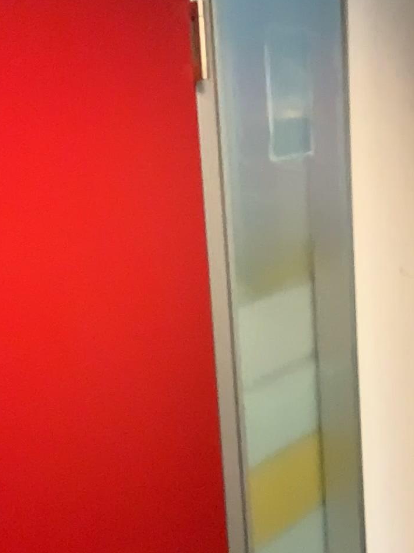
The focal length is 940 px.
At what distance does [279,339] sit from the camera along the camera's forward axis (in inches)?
77.9

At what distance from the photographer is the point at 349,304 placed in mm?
2026

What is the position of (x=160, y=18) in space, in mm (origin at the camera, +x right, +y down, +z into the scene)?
(-72, -398, 1466)

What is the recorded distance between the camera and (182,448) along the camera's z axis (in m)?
1.57

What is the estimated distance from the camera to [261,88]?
2.00 meters

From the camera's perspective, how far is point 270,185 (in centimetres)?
199

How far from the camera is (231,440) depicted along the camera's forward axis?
5.54 ft

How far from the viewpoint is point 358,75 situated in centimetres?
200

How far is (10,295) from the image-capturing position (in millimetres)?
1245

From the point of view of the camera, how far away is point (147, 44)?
1442 millimetres

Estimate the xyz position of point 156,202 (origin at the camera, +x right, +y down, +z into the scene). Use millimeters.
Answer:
(-80, -115, 1481)

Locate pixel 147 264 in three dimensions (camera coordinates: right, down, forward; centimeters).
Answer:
(-9, -2, 147)
